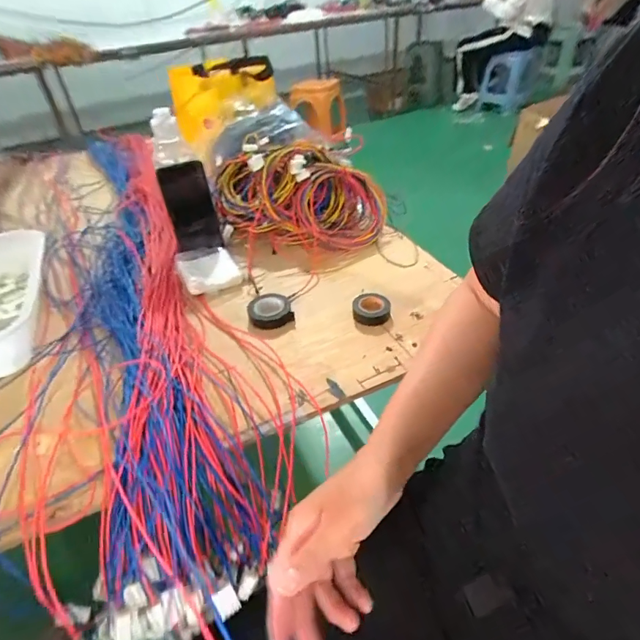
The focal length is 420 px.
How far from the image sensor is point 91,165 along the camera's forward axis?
1.09m

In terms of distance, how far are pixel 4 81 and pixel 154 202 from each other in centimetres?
141.0

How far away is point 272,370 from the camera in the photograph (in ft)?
1.70

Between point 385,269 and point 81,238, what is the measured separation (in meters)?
0.50

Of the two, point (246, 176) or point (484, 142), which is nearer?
point (246, 176)

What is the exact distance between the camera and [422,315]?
1.904 ft

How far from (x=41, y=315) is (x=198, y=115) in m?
0.59

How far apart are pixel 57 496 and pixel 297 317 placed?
1.112 ft

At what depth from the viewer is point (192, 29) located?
2.29 metres

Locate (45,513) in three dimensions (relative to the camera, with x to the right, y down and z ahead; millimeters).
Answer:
(-257, 181, 393)

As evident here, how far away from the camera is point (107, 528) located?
406 mm

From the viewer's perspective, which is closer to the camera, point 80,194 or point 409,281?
point 409,281

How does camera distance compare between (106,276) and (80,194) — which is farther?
(80,194)

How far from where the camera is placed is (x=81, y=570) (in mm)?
653

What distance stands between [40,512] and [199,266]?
41.5 centimetres

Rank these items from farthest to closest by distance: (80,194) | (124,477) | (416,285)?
(80,194)
(416,285)
(124,477)

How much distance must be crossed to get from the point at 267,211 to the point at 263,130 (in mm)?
201

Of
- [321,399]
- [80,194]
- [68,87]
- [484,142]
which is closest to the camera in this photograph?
[321,399]

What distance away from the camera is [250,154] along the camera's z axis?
2.507 feet

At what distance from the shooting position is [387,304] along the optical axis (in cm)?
58.3

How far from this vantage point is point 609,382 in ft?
1.24

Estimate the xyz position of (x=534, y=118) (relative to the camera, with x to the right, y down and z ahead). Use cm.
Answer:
(82.5, -77.5, 161.7)

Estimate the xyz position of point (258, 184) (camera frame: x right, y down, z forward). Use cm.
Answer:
(-10.8, -23.9, 74.2)
